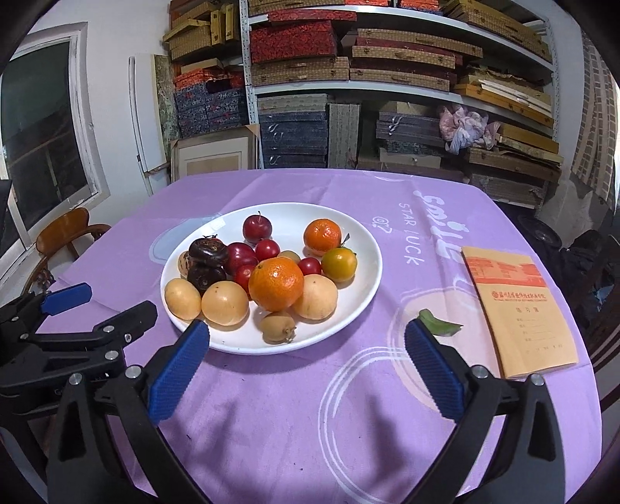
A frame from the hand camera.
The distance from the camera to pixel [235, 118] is 49.6 in.
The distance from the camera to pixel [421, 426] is 5.3 in.
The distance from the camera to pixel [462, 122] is 34.8 in.
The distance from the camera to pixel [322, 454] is 5.1 in.
